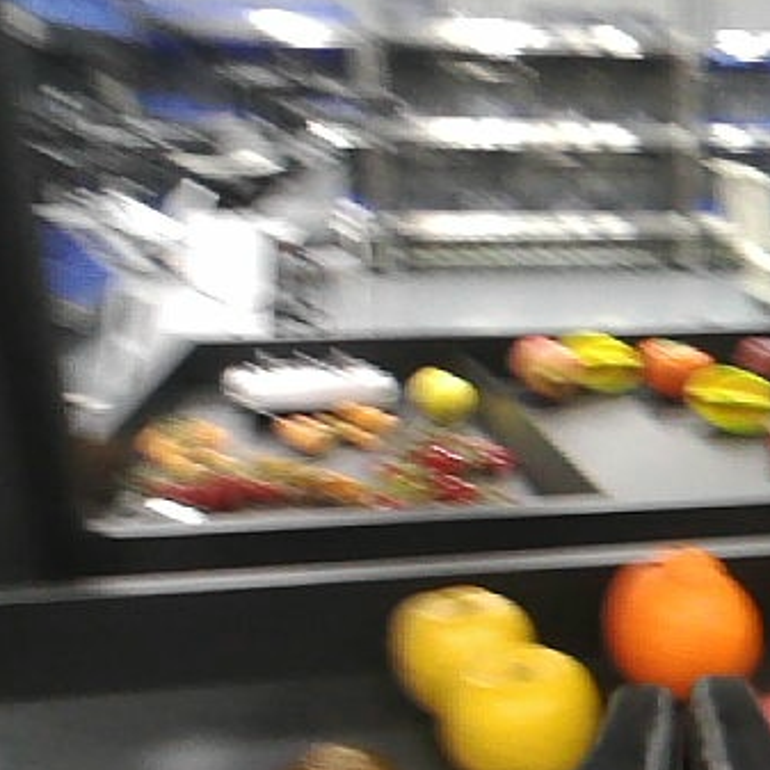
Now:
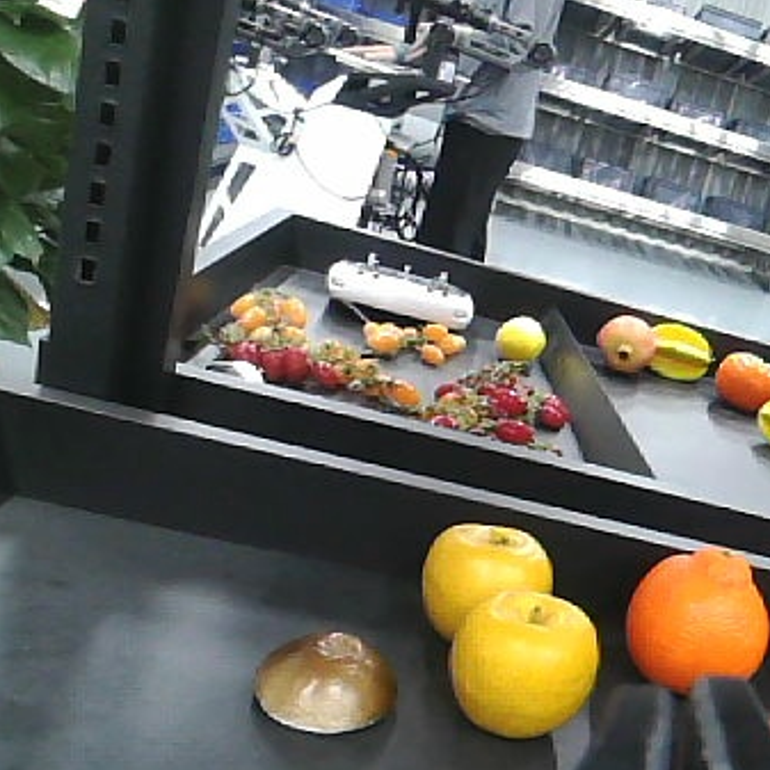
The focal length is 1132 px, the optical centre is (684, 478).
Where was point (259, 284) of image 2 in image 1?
[172, 419]
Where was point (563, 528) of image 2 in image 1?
[529, 576]
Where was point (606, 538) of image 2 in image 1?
[572, 573]
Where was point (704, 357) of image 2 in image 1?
[631, 361]
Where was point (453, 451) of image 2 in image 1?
[406, 531]
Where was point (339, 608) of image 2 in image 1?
[329, 722]
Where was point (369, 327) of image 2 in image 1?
[296, 432]
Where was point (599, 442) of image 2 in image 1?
[548, 477]
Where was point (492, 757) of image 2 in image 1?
out of view
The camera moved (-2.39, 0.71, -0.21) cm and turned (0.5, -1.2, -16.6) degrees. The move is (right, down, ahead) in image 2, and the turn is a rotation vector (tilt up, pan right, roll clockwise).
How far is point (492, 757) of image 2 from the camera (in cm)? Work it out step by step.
Same point in image 1: out of view, so can't triangulate
Depth ≈ 60.7 cm
